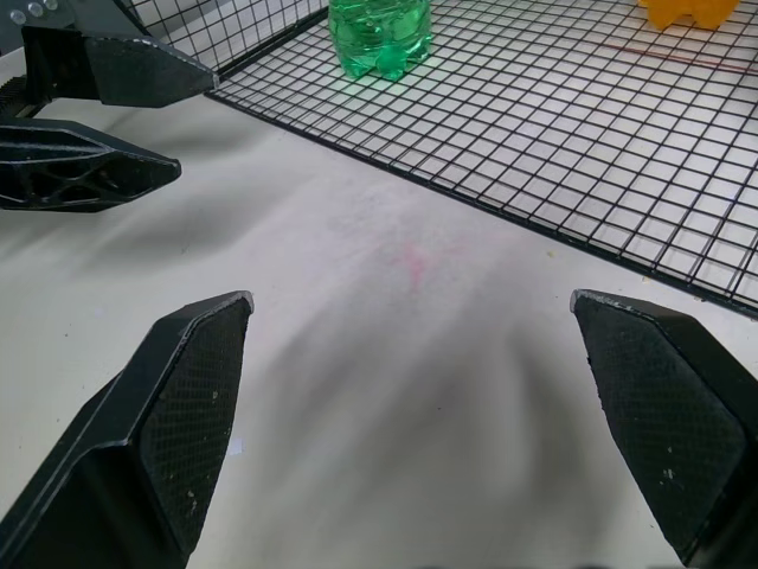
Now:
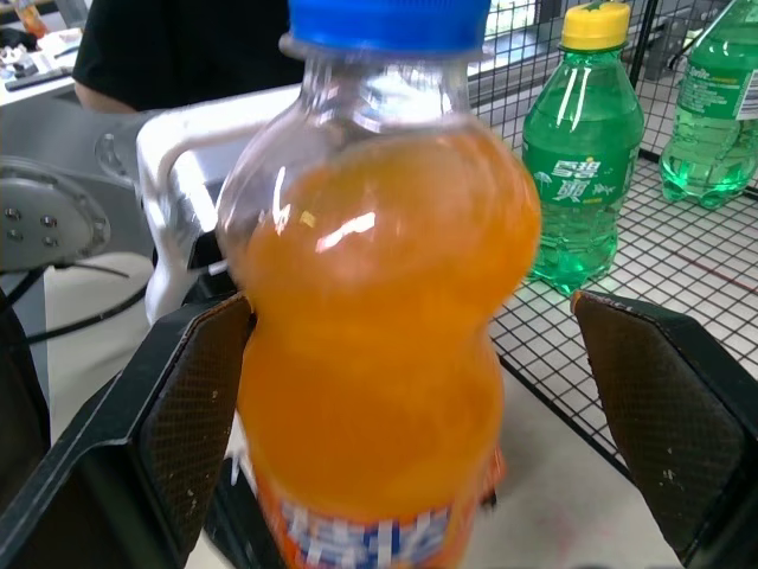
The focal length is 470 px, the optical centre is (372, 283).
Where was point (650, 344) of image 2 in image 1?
on the gripper
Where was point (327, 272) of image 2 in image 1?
out of view
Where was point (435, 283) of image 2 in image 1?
out of view
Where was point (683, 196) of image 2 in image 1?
out of view
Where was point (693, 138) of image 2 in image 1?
out of view
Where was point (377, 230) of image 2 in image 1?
out of view
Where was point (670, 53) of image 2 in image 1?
out of view
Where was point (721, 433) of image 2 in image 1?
on the gripper
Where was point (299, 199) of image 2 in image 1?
out of view
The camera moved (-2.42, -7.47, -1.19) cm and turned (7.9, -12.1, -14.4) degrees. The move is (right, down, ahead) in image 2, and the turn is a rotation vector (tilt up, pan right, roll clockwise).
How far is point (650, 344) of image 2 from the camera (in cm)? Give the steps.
In image 1: it moves with the camera, so can't triangulate
Depth by eye: about 7.5 cm
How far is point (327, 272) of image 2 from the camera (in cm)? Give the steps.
In image 1: out of view, so can't triangulate
Depth by eye: about 7.8 cm
